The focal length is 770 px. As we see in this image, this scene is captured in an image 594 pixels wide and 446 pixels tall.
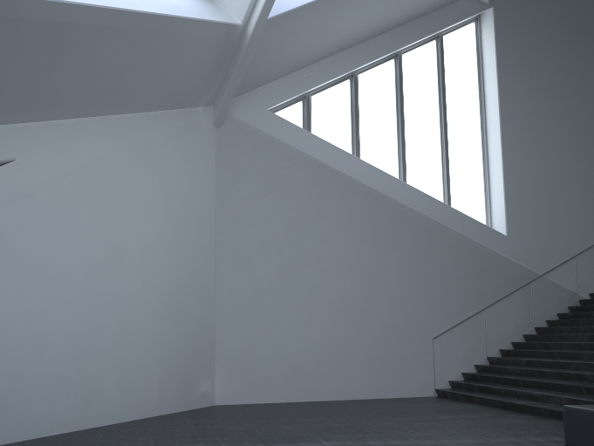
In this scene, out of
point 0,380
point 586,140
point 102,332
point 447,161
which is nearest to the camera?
point 0,380

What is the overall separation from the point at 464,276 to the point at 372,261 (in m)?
2.52

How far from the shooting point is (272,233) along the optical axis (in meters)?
16.1

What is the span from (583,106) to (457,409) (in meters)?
10.4

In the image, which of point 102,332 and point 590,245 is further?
point 590,245

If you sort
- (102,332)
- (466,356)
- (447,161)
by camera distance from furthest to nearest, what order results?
(447,161), (466,356), (102,332)

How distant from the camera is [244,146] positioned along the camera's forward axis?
1609cm

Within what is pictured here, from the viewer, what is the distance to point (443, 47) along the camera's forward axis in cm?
1972

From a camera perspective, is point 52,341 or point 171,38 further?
point 171,38

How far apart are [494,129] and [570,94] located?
273 cm

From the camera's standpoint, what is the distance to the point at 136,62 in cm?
1185

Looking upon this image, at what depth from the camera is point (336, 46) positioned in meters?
17.2

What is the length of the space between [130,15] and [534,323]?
12.8 metres

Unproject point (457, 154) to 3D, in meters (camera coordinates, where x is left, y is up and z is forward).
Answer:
(-3.98, 1.72, 19.53)

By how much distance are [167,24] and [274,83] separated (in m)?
5.04

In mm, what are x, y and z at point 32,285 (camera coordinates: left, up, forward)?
(3512, -837, 10093)

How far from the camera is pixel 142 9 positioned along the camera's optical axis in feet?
36.3

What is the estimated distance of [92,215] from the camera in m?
11.5

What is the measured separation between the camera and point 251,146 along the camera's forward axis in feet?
53.0

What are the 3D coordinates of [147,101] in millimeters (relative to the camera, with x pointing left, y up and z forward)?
(2568, 2088, 13145)

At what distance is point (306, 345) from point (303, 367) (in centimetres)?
45

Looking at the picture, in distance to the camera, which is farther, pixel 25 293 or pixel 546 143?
pixel 546 143

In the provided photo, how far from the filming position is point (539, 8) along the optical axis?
68.0ft
